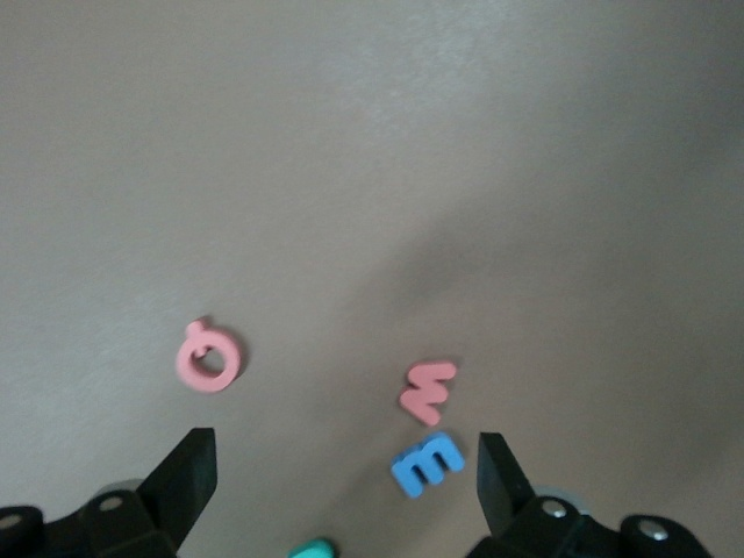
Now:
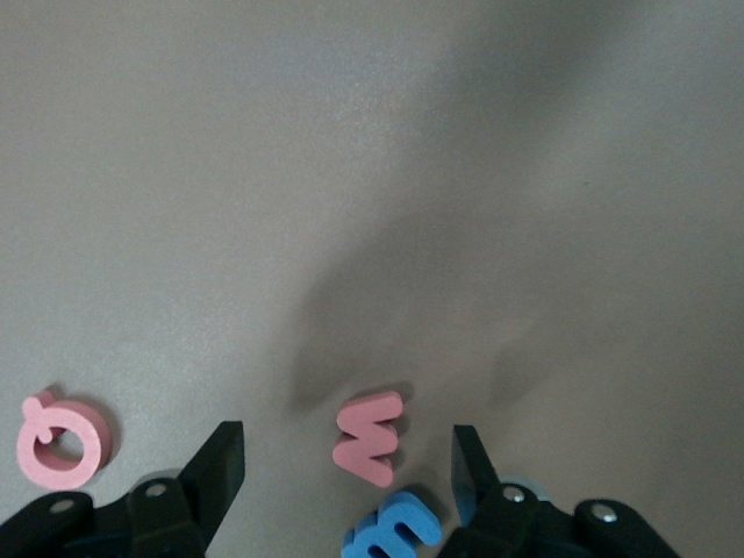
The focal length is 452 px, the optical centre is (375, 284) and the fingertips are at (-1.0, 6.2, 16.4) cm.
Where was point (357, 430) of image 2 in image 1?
[420, 383]
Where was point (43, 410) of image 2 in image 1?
[203, 332]
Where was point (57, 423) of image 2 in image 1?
[211, 343]
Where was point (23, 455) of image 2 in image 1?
[182, 361]
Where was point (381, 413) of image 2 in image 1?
[440, 374]
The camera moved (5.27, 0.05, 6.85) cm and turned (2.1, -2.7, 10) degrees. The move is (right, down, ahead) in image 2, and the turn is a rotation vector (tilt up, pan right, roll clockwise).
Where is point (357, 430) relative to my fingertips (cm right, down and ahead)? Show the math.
Match in image 1: (420, 383)
Lens distortion: small
Corrected for the turn = (420, 383) rotated by (-2.1, 2.7, -10) degrees = (460, 390)
Shift in x = 460 - 357 = 103 px
Pixels from centre = 460 - 375 = 85 px
Depth = (focal length * move right - pixels from centre * move ahead) / shift = (452 * 5.27 - 85 * 6.85) / 103 = (2382.04 - 582.25) / 103 = 1799.79 / 103 = 17.5 cm
Right of the camera = (x - centre x) * depth / focal length = (357 - 375) * 17.5 / 452 = -0.7 cm
Down from the camera = (y - centre y) * depth / focal length = (430 - 284) * 17.5 / 452 = 5.7 cm
Offset = (right, down, depth) - fingertips = (-0.7, 5.7, 17.5) - (-1.0, 6.2, 16.4) = (0.3, -0.5, 1.1) cm
Would closing now pinch that exact spot? maybe
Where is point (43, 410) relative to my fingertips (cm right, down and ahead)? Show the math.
Match in image 1: (203, 332)
Lens distortion: small
Corrected for the turn = (203, 332) rotated by (-2.1, 2.7, -10) degrees = (238, 375)
Shift in x = 238 - 43 = 195 px
Pixels from centre = 238 - 375 = -137 px
Depth = (focal length * move right - pixels from centre * move ahead) / shift = (452 * 5.27 - (-137) * 6.85) / 195 = (2382.04 - (-938.45)) / 195 = 3320.49 / 195 = 17.0 cm
Right of the camera = (x - centre x) * depth / focal length = (43 - 375) * 17.0 / 452 = -12.5 cm
Down from the camera = (y - centre y) * depth / focal length = (410 - 284) * 17.0 / 452 = 4.7 cm
Offset = (right, down, depth) - fingertips = (-12.5, 4.7, 17.0) - (-1.0, 6.2, 16.4) = (-11.5, -1.5, 0.6) cm
Would closing now pinch that exact spot? no
